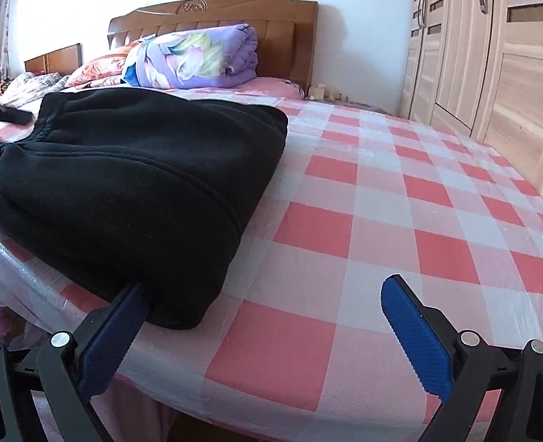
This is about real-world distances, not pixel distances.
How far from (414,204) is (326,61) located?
1.701 meters

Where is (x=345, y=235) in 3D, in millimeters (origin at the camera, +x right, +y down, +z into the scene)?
(58, 12, 215)

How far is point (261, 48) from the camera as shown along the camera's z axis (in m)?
1.511

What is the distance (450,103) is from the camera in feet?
2.402

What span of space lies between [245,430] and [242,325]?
0.066 m

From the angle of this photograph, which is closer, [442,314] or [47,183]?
[442,314]

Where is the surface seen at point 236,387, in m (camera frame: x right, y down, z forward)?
(-0.016, 0.081, 0.118)

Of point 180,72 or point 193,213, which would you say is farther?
point 180,72

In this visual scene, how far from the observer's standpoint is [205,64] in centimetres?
113.8

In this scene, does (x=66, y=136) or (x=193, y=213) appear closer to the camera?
(x=193, y=213)

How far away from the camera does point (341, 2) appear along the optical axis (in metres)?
1.343

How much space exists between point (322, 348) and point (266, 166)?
0.485ft

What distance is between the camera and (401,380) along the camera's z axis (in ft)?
0.391

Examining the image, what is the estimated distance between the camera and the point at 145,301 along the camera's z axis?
0.369 ft

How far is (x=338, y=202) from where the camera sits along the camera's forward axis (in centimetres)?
25.2

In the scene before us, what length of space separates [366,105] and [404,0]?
0.789 m

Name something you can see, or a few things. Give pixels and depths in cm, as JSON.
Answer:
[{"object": "single headboard", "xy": [215, 13], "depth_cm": 149.5}]

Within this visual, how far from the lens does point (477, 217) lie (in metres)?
0.243
